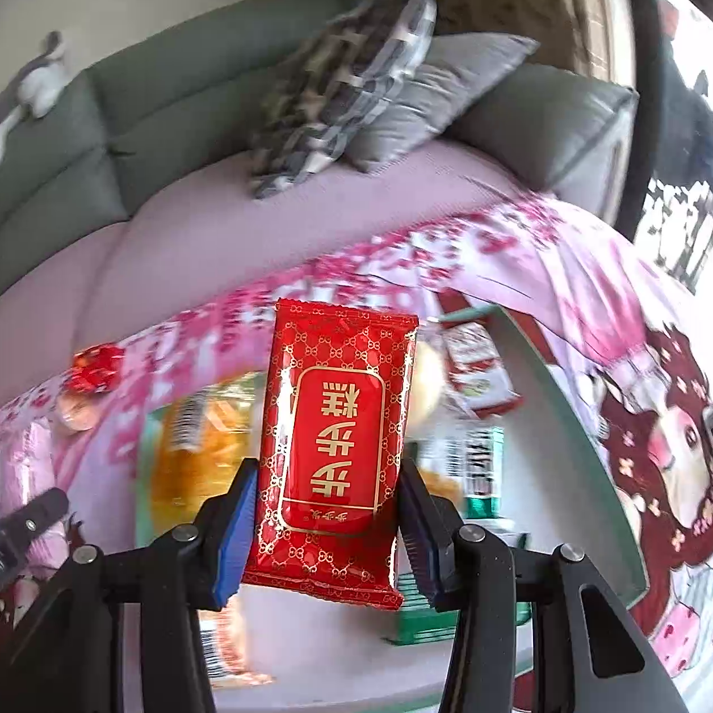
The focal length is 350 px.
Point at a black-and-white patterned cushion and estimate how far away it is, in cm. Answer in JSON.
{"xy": [318, 96], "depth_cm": 36.3}
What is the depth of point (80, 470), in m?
0.275
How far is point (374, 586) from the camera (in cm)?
9.4
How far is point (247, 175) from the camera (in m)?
0.523
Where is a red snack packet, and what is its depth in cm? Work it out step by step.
Pixel: (340, 365)
Endpoints: (261, 444), (399, 461)
Apparent size = √((399 - 261)² + (461 - 444)²) = 139 px
Actual size ≈ 4.4 cm
Depth = focal length × actual size / apparent size = 350 × 4.4 / 139 = 11.1 cm
